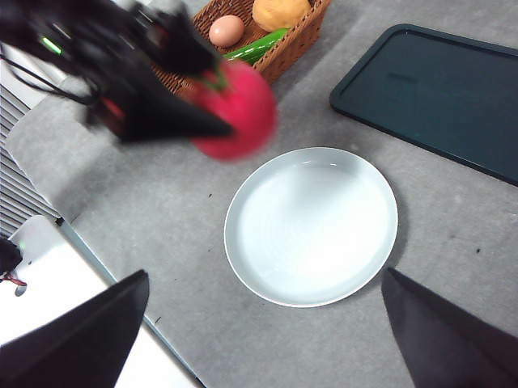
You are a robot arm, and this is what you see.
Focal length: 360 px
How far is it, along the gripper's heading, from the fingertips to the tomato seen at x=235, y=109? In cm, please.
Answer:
15.8
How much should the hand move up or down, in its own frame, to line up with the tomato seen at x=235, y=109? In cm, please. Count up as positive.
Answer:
+3.4
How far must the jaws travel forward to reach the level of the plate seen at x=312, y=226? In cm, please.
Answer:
25.1
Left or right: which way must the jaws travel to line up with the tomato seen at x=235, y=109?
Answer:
left
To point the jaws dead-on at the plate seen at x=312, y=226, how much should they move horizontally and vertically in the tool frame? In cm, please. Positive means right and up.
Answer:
+5.0, -10.5
